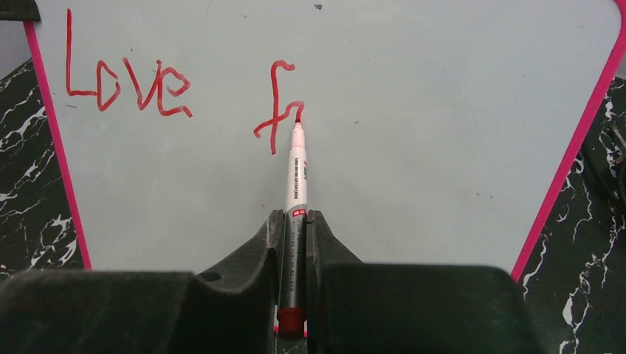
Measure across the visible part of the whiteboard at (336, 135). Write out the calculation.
True span ≈ 33.8 cm
Edges: (60, 135), (571, 135)
Span in pixels = 571 - 60 = 511 px
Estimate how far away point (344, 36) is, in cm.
17.9
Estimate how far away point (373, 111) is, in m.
0.193
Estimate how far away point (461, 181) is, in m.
0.202
